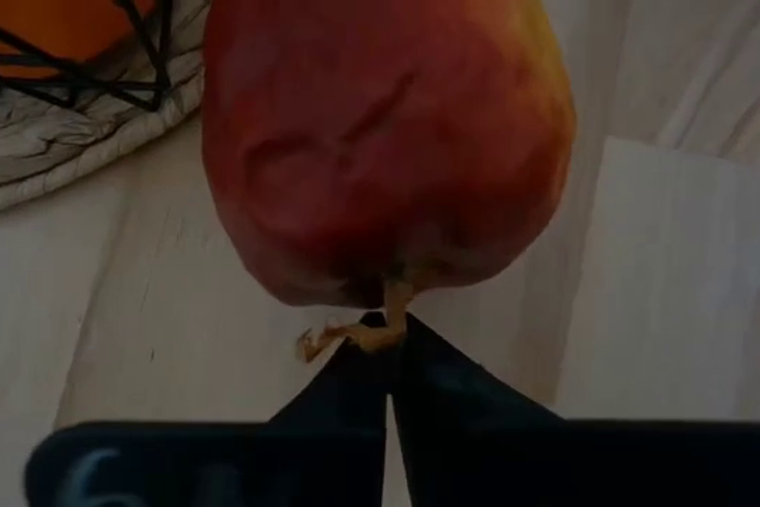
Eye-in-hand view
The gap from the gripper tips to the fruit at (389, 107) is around 5.8cm.
